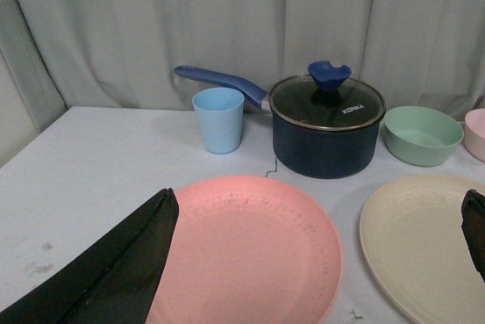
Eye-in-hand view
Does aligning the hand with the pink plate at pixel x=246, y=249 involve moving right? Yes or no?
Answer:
no
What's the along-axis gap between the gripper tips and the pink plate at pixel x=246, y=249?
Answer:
0.188 m along the approach axis.
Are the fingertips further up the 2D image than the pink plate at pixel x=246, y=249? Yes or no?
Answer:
Yes.
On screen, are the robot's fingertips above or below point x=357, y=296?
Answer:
The robot's fingertips appear above point x=357, y=296 in the picture.
